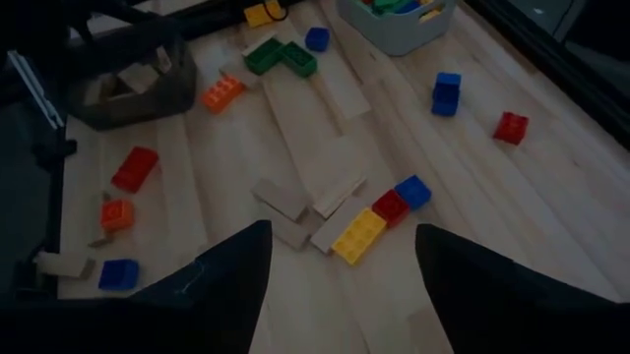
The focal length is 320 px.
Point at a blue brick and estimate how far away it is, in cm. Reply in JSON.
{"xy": [411, 190], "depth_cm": 37.9}
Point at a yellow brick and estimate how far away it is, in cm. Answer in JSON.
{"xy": [359, 235], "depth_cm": 36.2}
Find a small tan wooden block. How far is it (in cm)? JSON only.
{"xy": [287, 203], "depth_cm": 39.8}
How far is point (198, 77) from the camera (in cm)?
55.3
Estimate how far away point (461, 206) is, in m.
0.384
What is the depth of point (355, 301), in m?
0.347
